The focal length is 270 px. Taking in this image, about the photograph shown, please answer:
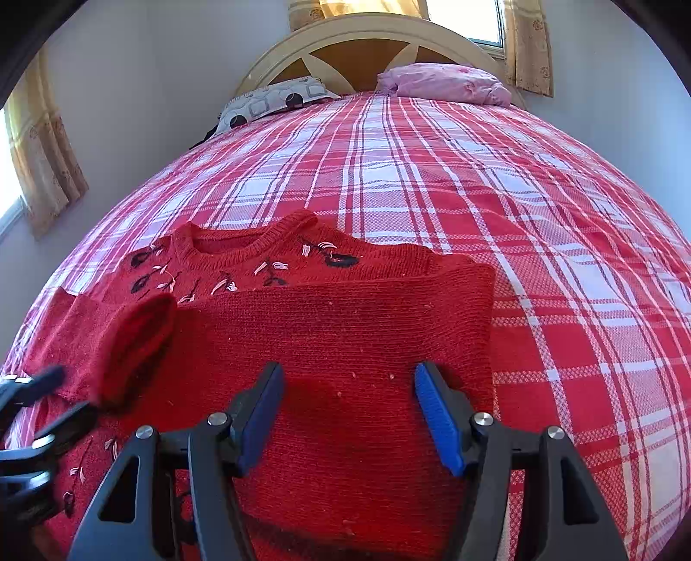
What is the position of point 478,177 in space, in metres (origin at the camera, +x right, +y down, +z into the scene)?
(0.154, -0.142, 0.265)

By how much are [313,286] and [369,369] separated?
5.7 cm

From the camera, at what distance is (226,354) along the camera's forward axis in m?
0.138

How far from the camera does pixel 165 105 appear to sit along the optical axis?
3.957 ft

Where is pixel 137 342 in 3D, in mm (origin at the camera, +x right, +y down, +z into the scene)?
(-135, 29, 129)

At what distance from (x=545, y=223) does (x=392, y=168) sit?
19.1cm

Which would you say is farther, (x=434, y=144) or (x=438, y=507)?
(x=434, y=144)

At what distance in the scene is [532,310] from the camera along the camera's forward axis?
136mm

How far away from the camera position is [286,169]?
1.157 ft

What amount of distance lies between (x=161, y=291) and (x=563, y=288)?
12.86 inches

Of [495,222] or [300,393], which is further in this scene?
[495,222]

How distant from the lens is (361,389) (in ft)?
0.388

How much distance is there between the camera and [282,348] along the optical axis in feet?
0.447

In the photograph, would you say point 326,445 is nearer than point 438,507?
No

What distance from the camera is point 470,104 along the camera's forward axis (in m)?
0.733

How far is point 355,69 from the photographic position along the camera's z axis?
1.100 metres

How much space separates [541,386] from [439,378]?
63mm
